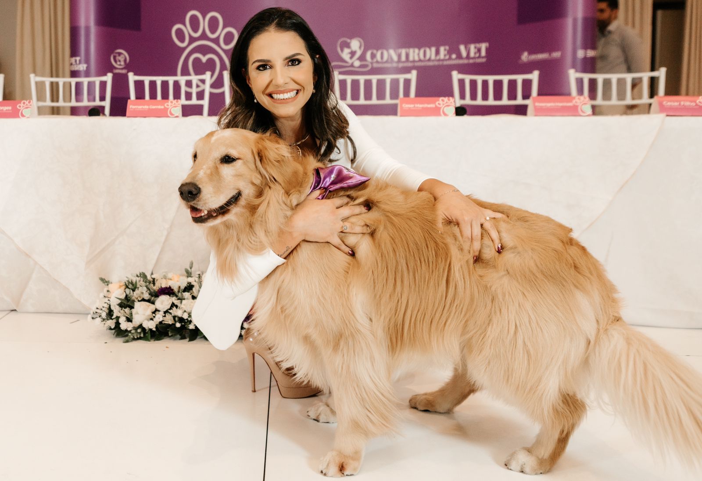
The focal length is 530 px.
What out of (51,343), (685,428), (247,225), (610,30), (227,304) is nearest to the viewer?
(685,428)

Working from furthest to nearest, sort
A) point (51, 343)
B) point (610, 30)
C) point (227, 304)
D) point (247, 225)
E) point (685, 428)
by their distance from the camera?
point (610, 30) → point (51, 343) → point (227, 304) → point (247, 225) → point (685, 428)

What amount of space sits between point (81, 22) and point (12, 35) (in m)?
2.36

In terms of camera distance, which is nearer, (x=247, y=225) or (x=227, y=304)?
(x=247, y=225)

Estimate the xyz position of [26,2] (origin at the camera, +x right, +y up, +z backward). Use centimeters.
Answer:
(-472, 345, -775)

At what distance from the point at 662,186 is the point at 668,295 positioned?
557 millimetres

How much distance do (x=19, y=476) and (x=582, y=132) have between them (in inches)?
105

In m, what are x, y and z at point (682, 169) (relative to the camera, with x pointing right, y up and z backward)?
(1.63, 0.35, -2.61)

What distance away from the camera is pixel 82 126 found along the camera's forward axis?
8.98ft

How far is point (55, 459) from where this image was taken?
1.56 meters

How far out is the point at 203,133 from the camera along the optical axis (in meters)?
2.74

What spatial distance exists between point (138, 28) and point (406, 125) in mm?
5954

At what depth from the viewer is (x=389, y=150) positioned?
9.09 ft

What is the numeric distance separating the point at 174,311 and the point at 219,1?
5926 mm

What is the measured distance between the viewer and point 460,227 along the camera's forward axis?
1530 millimetres

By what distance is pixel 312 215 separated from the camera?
1.52 meters

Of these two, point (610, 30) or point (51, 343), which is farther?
point (610, 30)

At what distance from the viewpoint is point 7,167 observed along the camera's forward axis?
2762mm

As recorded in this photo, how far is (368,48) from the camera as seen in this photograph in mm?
7281

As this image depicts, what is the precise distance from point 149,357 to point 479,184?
1791 mm

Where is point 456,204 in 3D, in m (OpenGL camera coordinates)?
(0.31, 0.11, -1.58)

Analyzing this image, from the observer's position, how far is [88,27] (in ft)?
22.7

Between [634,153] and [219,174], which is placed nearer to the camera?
[219,174]
